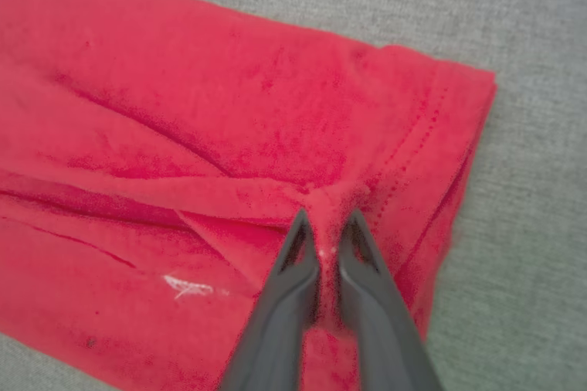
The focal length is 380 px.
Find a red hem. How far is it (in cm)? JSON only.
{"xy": [438, 111], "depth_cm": 11.3}
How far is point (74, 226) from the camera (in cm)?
14.6
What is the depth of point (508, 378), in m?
0.114
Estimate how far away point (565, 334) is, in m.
0.111
